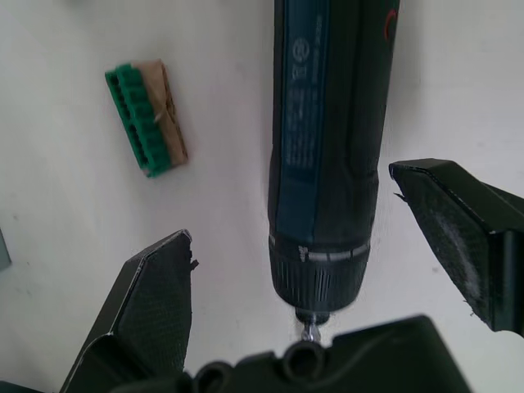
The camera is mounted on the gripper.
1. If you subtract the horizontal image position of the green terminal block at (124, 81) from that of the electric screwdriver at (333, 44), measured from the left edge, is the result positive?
yes
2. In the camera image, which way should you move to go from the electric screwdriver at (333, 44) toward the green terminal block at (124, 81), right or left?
left
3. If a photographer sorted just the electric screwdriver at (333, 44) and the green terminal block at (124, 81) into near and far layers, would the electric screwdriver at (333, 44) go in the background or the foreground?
the foreground
